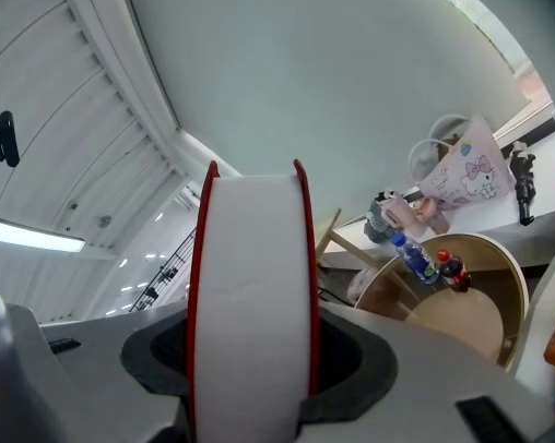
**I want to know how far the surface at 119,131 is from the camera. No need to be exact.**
119 centimetres

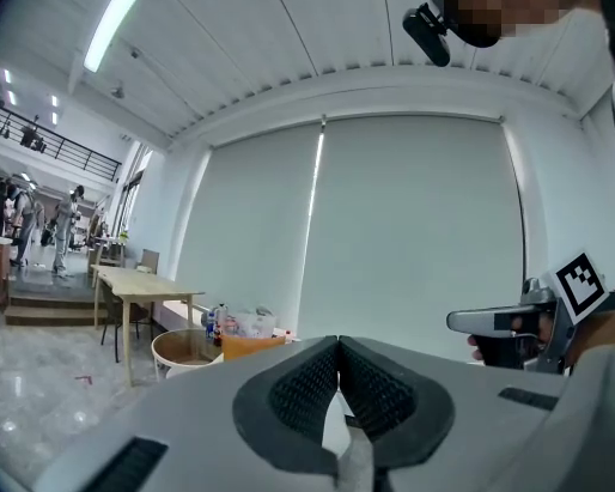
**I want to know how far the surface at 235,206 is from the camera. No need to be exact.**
189 centimetres

